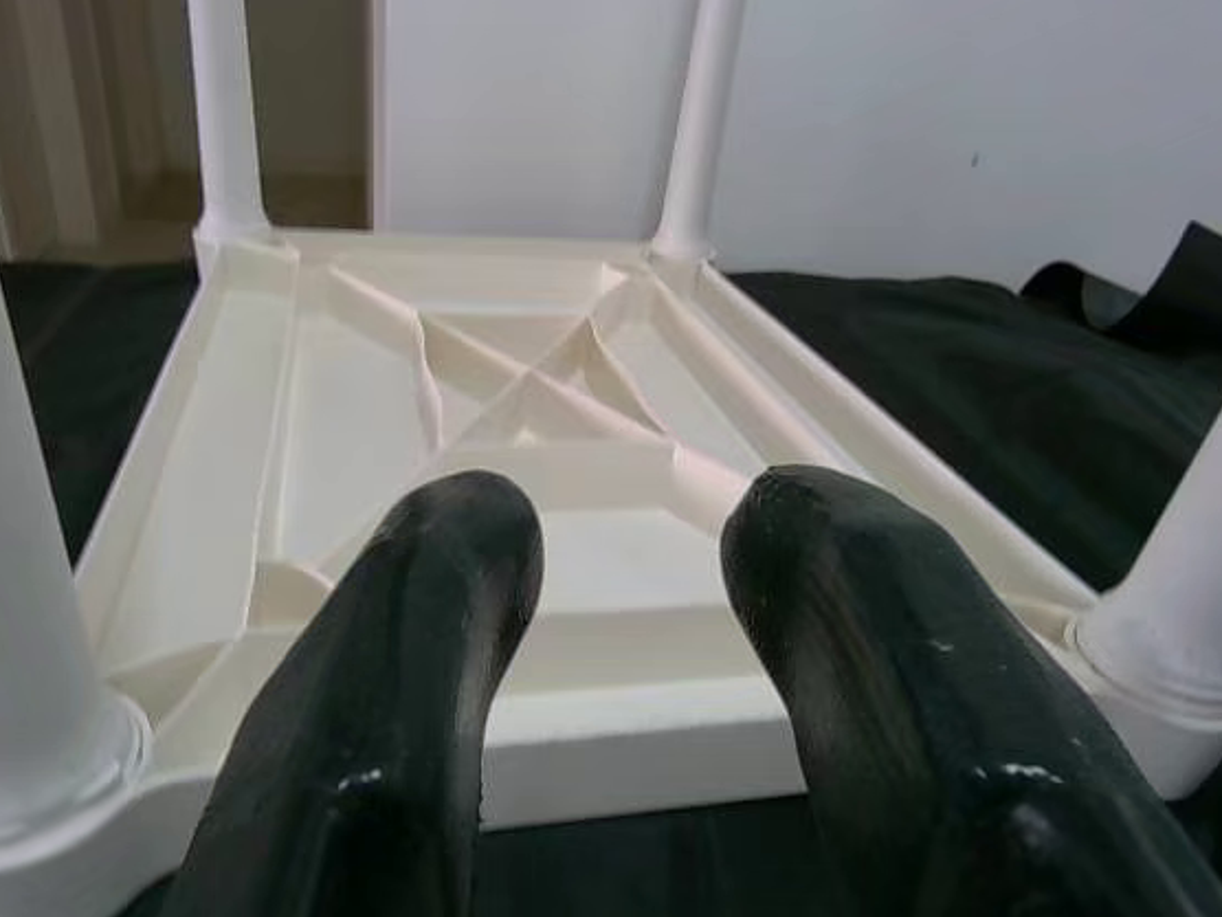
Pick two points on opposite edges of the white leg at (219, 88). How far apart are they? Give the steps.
True size ≈ 3.2 cm
Edge pixels: (197, 90), (252, 87)
Size in pixels = √((252 - 197)² + (90 - 87)²) = 55 px
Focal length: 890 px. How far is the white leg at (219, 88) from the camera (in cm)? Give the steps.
Depth = focal length · true size / size in pixels = 890 · 3.2 / 55 = 51.8 cm
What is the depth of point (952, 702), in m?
0.061
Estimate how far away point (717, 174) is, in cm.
68.1
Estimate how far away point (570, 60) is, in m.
0.630
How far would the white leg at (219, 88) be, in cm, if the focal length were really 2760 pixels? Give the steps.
Depth = focal length · true size / size in pixels = 2760 · 3.2 / 55 = 160.6 cm
